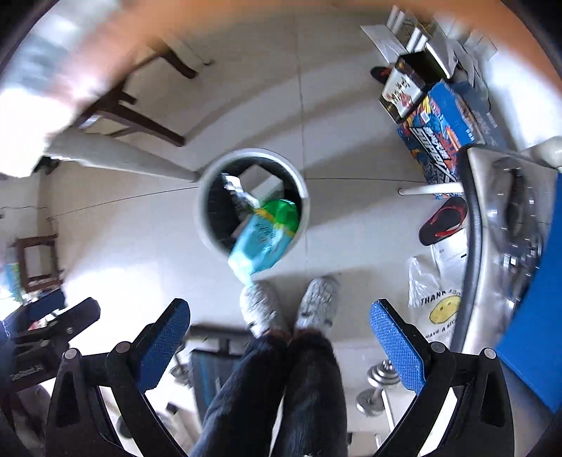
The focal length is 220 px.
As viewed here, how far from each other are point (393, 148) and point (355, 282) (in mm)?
482

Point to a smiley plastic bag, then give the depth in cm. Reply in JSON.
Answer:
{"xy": [436, 309], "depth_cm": 54.6}

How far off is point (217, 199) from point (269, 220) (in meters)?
0.158

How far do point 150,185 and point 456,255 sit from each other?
1.253 meters

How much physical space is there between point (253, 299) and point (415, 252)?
57.1cm

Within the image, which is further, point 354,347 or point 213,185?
point 354,347

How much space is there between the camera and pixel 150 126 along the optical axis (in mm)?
547

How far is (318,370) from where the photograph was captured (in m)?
0.440

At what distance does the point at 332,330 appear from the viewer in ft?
2.319

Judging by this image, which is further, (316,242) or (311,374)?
(316,242)

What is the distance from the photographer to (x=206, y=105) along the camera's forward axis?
726mm

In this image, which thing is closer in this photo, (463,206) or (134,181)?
(463,206)

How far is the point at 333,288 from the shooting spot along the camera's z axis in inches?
25.63

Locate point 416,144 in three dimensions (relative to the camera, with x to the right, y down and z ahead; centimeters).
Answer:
(43.7, -30.4, 55.0)

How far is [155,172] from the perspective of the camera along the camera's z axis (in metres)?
0.518

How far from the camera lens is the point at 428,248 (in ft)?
2.070

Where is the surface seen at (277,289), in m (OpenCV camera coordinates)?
(-0.012, 0.174, 0.728)

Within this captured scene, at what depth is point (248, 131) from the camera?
0.707 metres
